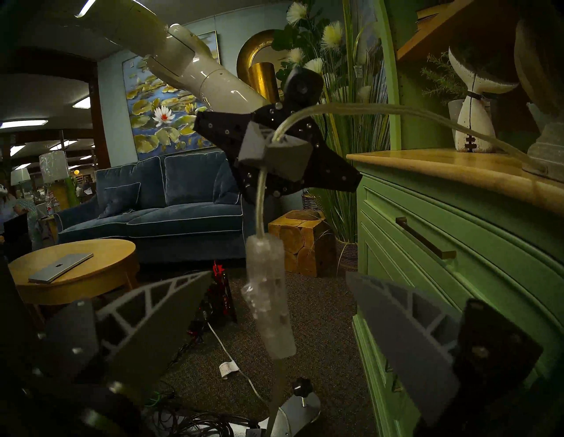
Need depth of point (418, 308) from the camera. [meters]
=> It's 0.072 m away.
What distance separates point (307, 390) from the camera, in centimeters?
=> 54.0 cm or so.
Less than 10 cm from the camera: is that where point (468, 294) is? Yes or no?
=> No.
